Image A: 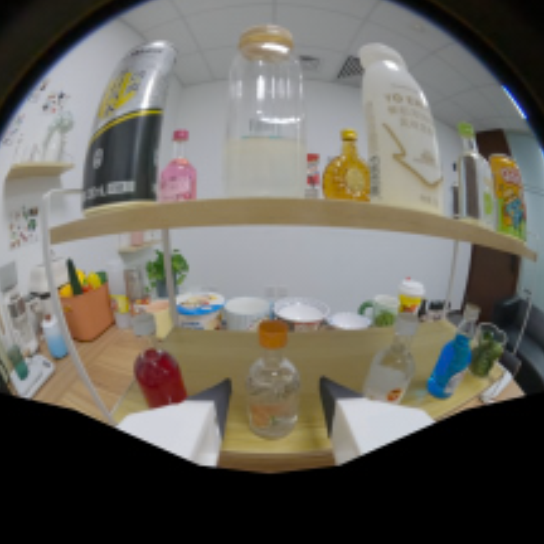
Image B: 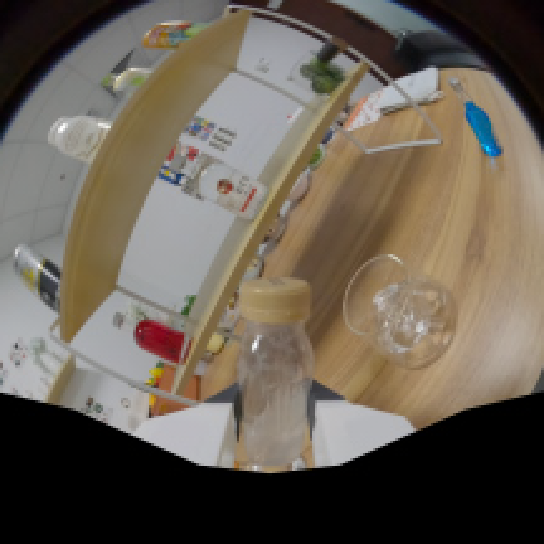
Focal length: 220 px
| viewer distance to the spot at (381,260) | 15.5 cm. |
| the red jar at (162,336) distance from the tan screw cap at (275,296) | 18.8 cm. |
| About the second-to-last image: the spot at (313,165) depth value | 176.3 cm. |
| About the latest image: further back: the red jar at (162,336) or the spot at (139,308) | The spot at (139,308). |
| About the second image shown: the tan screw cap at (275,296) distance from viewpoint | 9.0 cm. |
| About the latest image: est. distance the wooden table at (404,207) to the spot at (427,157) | 9.8 cm. |
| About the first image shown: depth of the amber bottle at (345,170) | 19.6 cm. |
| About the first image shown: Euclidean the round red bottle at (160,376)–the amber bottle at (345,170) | 24.5 cm. |
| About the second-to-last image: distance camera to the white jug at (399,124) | 8.8 cm. |
